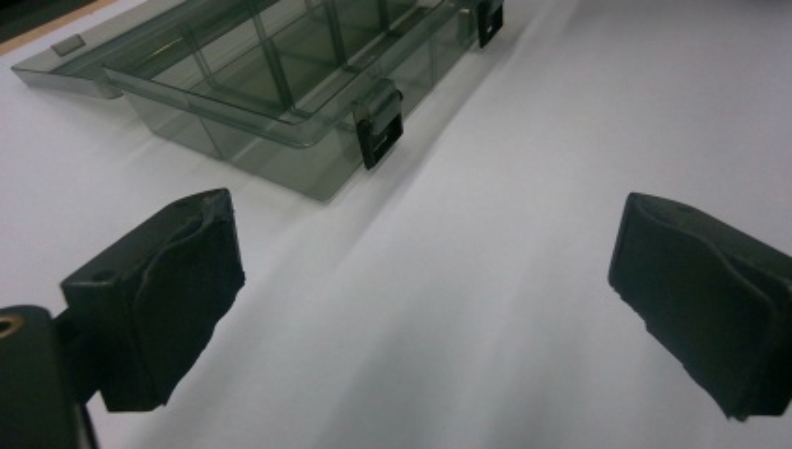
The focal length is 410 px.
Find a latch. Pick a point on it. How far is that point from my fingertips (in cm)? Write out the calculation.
Where the fingertips would meet: at (432, 231), depth ≈ 11.2 cm
Latch: at (378, 107), depth ≈ 16.4 cm
Ahead = object depth − fingertip depth = 16.4 − 11.2 = 5.2 cm
Right of the fingertips ≈ -1.7 cm
Down from the fingertips ≈ -4.9 cm
Total distance = √(ahead² + right² + down²) = √(5.2² + (-1.7)² + (-4.9)²) = 7.3 cm
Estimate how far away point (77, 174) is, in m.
0.207
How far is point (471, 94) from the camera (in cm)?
21.6
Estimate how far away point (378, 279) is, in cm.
14.7
